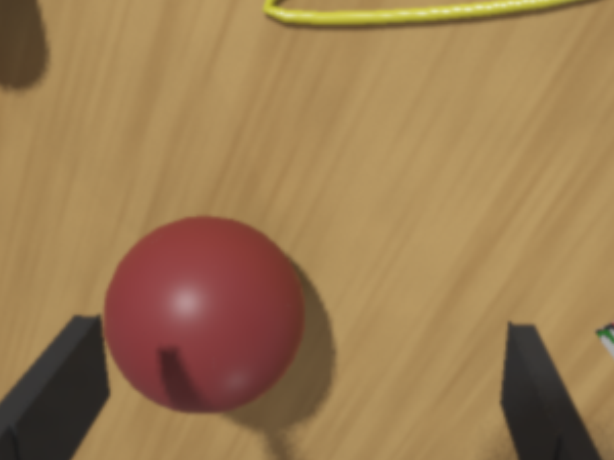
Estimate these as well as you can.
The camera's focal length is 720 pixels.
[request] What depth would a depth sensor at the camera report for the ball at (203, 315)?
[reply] ~17.3 centimetres.
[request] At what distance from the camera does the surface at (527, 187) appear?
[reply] ~19.0 centimetres.
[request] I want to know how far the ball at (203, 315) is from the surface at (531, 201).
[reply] ~9.1 centimetres.
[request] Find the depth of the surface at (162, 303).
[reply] ~17.4 centimetres.
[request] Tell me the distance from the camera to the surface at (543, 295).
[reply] ~20.3 centimetres.
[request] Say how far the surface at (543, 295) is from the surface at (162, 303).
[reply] ~10.6 centimetres.
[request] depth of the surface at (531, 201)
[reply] ~19.2 centimetres.
